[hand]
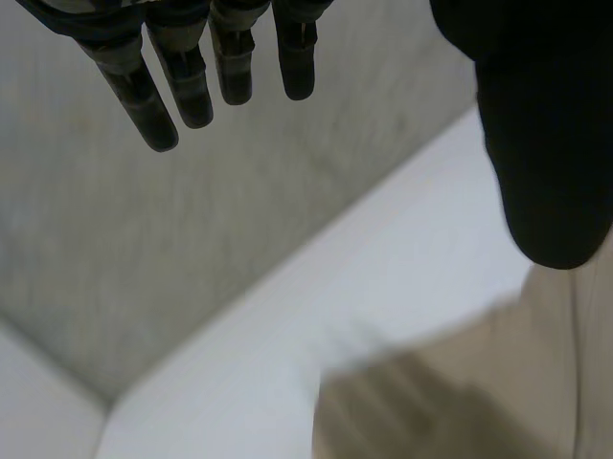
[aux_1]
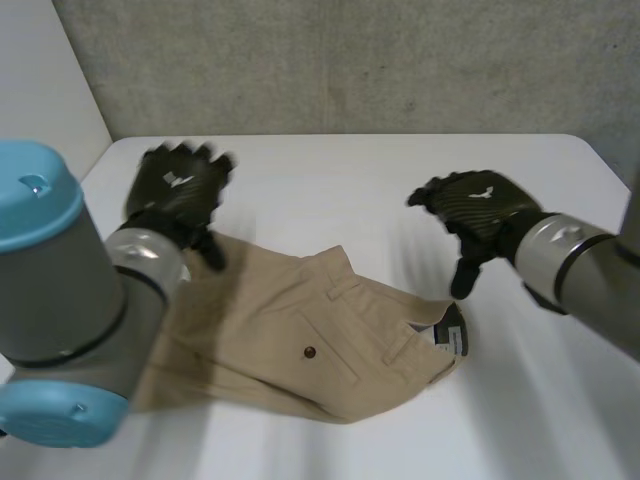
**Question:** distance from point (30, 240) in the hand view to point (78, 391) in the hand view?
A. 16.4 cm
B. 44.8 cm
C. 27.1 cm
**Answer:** C.

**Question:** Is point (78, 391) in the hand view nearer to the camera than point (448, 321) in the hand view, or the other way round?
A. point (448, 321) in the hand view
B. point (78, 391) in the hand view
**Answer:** A.

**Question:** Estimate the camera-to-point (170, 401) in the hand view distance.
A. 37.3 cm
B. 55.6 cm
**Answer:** B.

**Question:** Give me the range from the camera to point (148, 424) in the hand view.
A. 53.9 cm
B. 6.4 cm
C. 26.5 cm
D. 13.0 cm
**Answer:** A.

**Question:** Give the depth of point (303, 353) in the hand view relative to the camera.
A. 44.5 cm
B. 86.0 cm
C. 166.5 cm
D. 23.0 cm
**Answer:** A.

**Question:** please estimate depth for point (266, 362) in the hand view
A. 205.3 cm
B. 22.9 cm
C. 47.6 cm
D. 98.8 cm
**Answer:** C.

